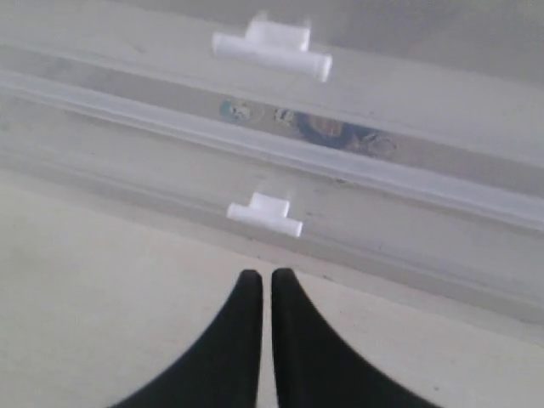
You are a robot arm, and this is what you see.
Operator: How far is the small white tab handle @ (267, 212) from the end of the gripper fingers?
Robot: Distance is 47 mm.
